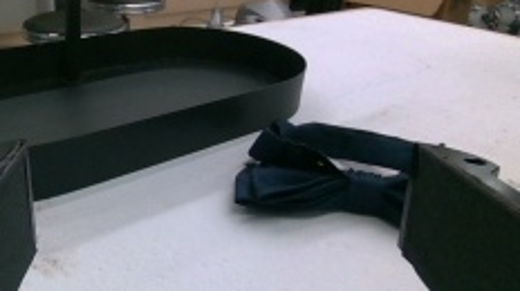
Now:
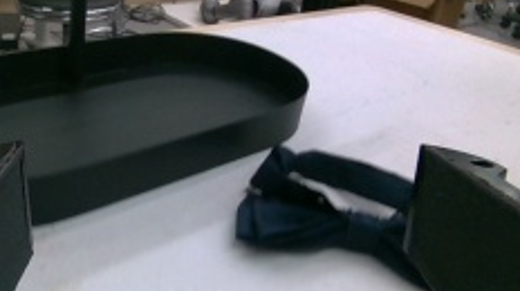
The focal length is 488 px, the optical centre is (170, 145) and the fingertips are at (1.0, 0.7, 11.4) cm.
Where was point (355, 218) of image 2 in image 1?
[356, 176]
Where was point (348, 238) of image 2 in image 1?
[351, 197]
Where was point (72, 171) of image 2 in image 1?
[66, 142]
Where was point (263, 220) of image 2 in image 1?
[261, 182]
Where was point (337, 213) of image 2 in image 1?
[338, 173]
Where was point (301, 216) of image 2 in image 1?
[300, 177]
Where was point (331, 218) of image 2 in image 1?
[332, 178]
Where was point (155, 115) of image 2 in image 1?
[153, 103]
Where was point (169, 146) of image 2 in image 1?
[164, 120]
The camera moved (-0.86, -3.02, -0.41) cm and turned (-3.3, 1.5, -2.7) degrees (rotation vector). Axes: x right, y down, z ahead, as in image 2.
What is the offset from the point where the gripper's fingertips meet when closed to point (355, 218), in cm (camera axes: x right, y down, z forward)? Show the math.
Match in image 1: (356, 176)
Lens distortion: small
Corrected for the turn = (356, 176) rotated by (3.3, -1.5, 2.7) degrees = (340, 156)
Shift in y = 156 - 218 = -62 px
Pixels from centre = 156 - 145 = 11 px
Depth = (focal length · move down - pixels from centre · move ahead) / shift = (488 · (-3.02) - 11 · (-0.41)) / (-62) = (-1473.76 - (-4.51)) / (-62) = -1469.25 / (-62) = 23.7 cm
Right of the camera = (x - centre x) · depth / focal length = (355 - 170) · 23.7 / 488 = 9.0 cm
Down from the camera = (y - centre y) · depth / focal length = (218 - 145) · 23.7 / 488 = 3.5 cm
From the fingertips = (right, down, depth) - fingertips = (9.0, 3.5, 23.7) - (1.0, 0.7, 11.4) = (8.0, 2.8, 12.3) cm
Would the fingertips close on that exact spot? no
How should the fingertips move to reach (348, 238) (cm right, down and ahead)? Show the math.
Match in image 1: (351, 197)
Lens distortion: small
Corrected for the turn = (351, 197) rotated by (3.3, -1.5, 2.7) degrees = (334, 176)
Shift in y = 176 - 238 = -62 px
Pixels from centre = 176 - 145 = 31 px
Depth = (focal length · move down - pixels from centre · move ahead) / shift = (488 · (-3.02) - 31 · (-0.41)) / (-62) = (-1473.76 - (-12.71)) / (-62) = -1461.05 / (-62) = 23.6 cm
Right of the camera = (x - centre x) · depth / focal length = (348 - 170) · 23.6 / 488 = 8.6 cm
Down from the camera = (y - centre y) · depth / focal length = (238 - 145) · 23.6 / 488 = 4.5 cm
From the fingertips = (right, down, depth) - fingertips = (8.6, 4.5, 23.6) - (1.0, 0.7, 11.4) = (7.6, 3.8, 12.2) cm
Would the fingertips close on that exact spot? no
